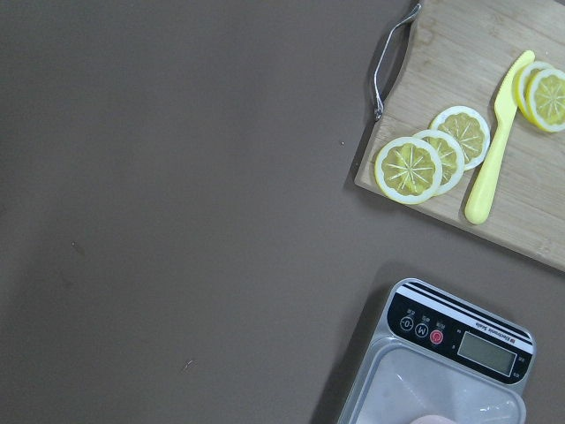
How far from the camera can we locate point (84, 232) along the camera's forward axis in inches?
13.20

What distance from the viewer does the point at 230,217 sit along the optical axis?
0.353 meters

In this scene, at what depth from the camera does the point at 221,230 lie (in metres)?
0.351

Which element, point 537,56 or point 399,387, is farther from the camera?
point 537,56

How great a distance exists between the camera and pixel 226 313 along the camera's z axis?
348 millimetres

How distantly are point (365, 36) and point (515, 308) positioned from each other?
11.43 inches

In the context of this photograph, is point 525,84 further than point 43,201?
Yes

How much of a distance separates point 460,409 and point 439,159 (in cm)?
20.7

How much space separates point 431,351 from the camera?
34.8 centimetres

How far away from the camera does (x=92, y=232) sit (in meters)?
0.336

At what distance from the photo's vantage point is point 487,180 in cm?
36.2

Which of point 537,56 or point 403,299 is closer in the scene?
point 403,299

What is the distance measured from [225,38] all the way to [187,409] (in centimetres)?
31.8

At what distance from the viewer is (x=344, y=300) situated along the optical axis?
14.31 inches

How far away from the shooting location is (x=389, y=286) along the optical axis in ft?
1.213

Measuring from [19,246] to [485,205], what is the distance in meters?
0.391

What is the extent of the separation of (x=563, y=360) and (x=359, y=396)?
22.0 cm

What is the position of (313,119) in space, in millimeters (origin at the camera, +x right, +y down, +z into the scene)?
(28, -85, 368)

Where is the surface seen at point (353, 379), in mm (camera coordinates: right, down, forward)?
(60, 139, 347)

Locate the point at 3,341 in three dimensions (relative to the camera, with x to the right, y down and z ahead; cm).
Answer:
(-22.0, 10.0, 32.2)

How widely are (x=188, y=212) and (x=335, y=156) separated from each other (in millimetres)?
138
